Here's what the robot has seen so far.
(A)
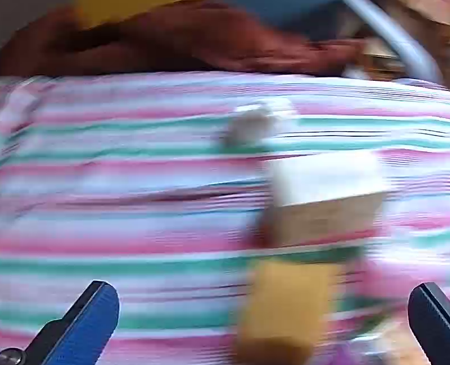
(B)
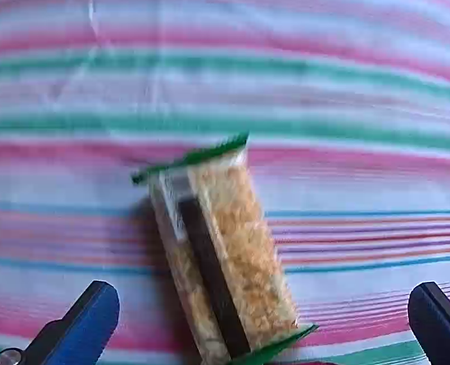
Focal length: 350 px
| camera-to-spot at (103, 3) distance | 22.2 centimetres |
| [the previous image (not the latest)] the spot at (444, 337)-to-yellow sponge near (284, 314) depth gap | 12.4 centimetres |
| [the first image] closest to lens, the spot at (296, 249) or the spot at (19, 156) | the spot at (296, 249) |
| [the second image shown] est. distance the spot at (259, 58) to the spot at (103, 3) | 12.3 centimetres |
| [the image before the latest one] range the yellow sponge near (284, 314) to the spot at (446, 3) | 125.2 centimetres |
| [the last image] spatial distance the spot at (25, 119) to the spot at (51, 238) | 7.7 centimetres |
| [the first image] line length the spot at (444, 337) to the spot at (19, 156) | 39.9 centimetres |
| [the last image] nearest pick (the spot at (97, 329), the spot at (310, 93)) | the spot at (97, 329) |
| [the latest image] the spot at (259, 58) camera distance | 21.6 centimetres |
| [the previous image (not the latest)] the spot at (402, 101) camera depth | 44.3 centimetres |
